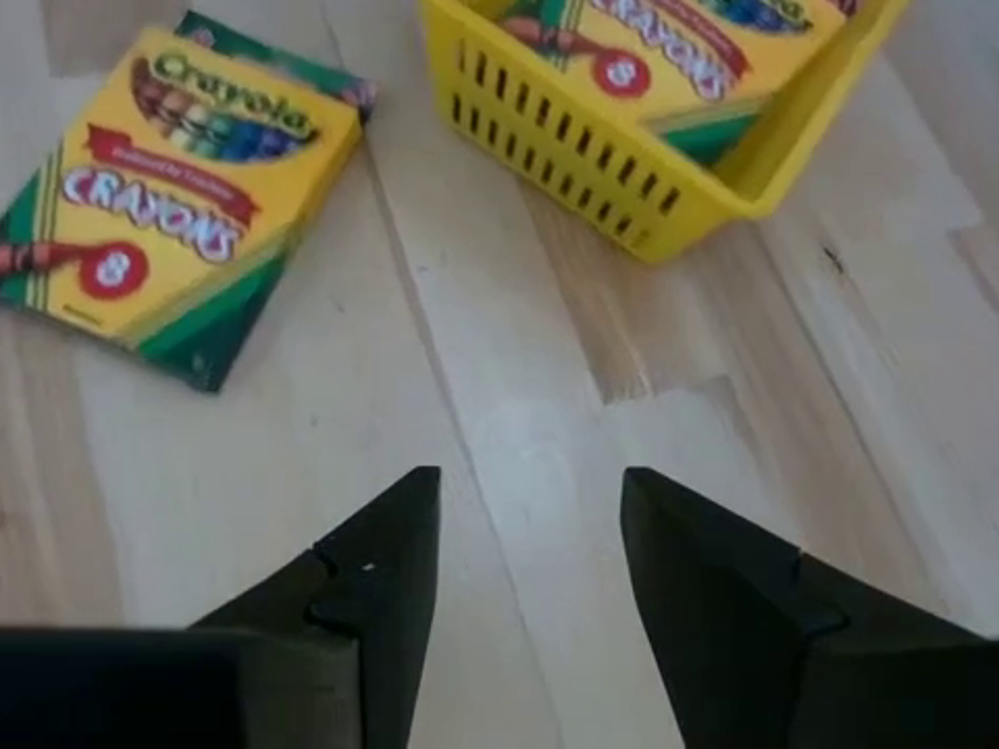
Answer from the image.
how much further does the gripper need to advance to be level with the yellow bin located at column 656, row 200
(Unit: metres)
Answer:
0.095 metres.
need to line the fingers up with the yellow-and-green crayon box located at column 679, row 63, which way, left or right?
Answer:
Right.
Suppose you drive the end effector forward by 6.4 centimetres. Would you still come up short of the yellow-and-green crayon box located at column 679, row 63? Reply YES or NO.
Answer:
YES.
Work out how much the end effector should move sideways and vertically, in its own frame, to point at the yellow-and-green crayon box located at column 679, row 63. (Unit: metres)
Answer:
0.051 metres to the right, then 0.072 metres up.
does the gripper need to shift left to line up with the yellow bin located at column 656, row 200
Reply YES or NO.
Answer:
NO.
